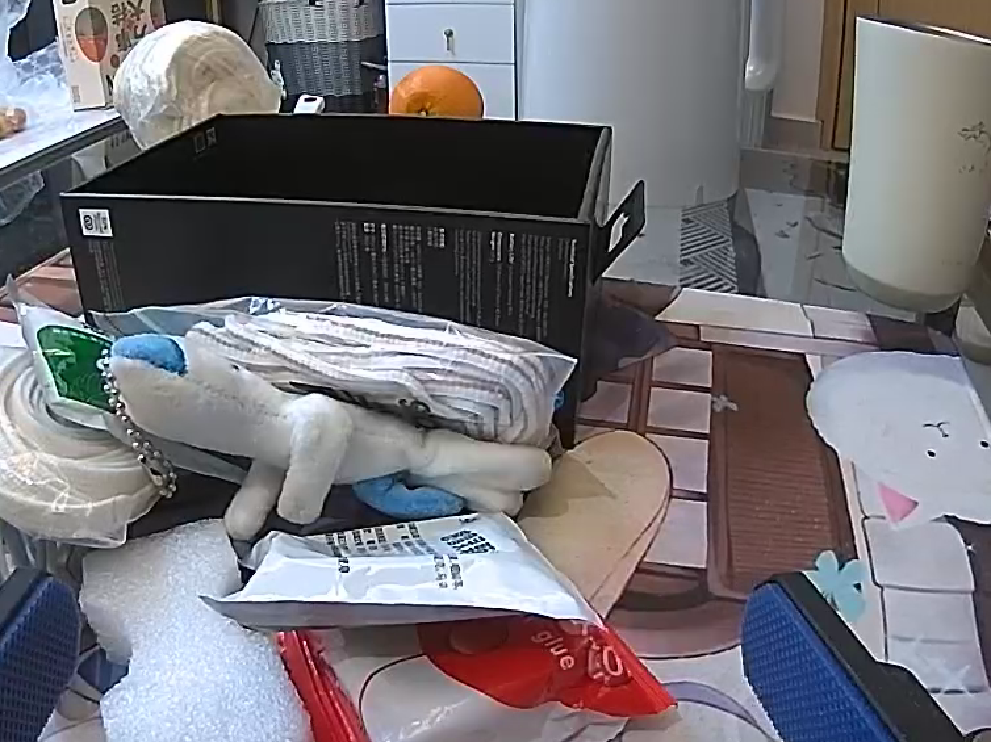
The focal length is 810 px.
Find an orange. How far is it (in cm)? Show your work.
Position in the image: (435, 88)
Opposite edges: (392, 88), (482, 93)
Apparent size = sqrt((482 - 392)**2 + (93 - 88)**2) = 90 px
Real size ~ 6.0 cm
Depth = focal length * real size / apparent size = 810 * 6.0 / 90 = 54.0 cm
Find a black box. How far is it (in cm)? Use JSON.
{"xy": [486, 225], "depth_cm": 22.1}
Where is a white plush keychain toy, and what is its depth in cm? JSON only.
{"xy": [304, 444], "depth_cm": 19.1}
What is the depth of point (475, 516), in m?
0.199
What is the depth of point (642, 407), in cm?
26.4
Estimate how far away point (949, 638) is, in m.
0.164
